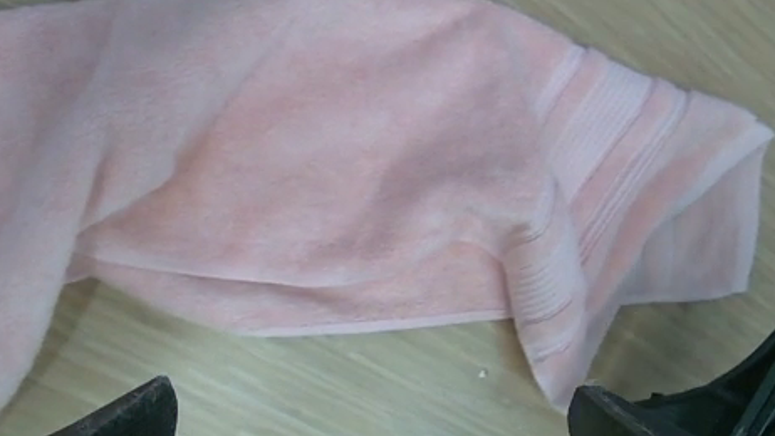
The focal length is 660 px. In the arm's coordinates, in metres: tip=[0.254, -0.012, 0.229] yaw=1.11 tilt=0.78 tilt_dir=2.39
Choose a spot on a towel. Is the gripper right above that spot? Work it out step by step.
Towel: at (322, 156)
Where the gripper would land: (273, 296)
Error right in the picture ≈ 0.027 m
Error up in the picture ≈ 0.074 m
Picture right, in the arm's axes = (cos(yaw), sin(yaw)) = (cos(1.11), sin(1.11)) = (0.445, 0.896)
Picture up, in the arm's axes = (-sin(yaw), cos(yaw)) = (-0.896, 0.445)
Move = error right × picture right + error up × picture up = 0.027 × (0.445, 0.896) + 0.074 × (-0.896, 0.445) = (-0.054, 0.057) m
Target = tip + move = (0.254, -0.012) + (-0.054, 0.057) = (0.200, 0.045) m
Length of the move = √((-0.054)² + 0.057²) = 0.079 m
Lined up (within 0.02 m)? 0.079 ≥ 0.02, so no
